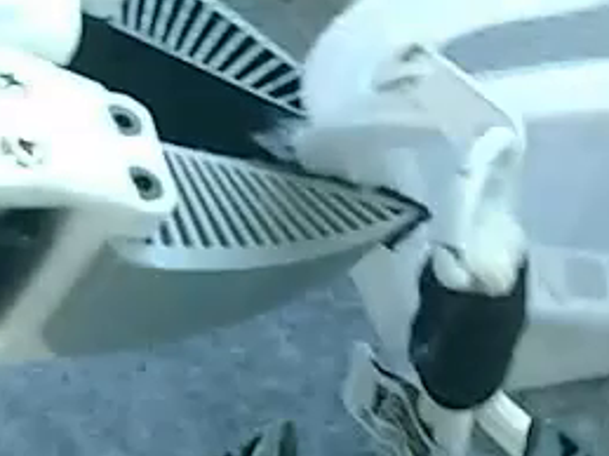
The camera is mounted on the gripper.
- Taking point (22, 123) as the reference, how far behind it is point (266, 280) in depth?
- 31 mm
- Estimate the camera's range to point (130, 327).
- 154 mm
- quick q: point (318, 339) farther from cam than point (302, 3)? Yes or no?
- no
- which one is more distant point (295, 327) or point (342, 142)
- point (295, 327)
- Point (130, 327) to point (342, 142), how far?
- 47 mm
